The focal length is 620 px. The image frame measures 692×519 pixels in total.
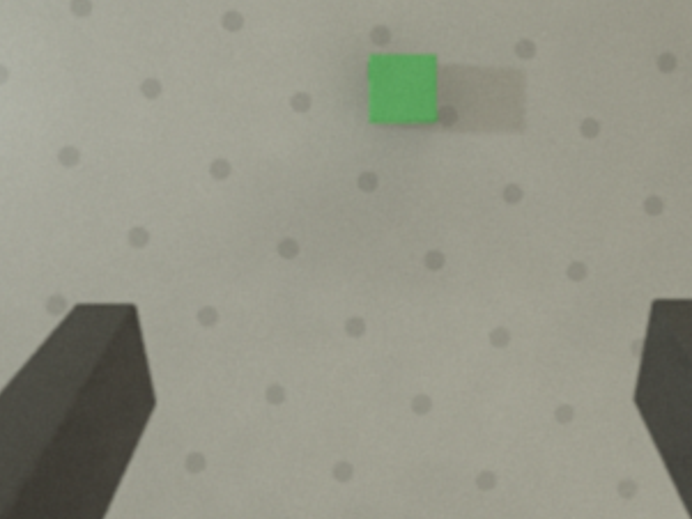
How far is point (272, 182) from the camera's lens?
8.22 inches

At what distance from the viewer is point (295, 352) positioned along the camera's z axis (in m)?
0.22

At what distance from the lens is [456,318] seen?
0.22 meters

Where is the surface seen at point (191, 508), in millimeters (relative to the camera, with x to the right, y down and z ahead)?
(-50, 81, 230)

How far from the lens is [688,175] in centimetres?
20.4

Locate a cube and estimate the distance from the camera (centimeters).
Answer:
(401, 88), 18.2 centimeters

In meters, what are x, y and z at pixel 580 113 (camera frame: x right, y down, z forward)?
(0.081, -0.050, 0.202)

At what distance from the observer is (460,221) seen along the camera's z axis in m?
0.21

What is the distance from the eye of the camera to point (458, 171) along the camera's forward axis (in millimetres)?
206

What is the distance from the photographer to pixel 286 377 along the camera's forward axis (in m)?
0.22

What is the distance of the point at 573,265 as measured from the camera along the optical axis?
0.693 ft
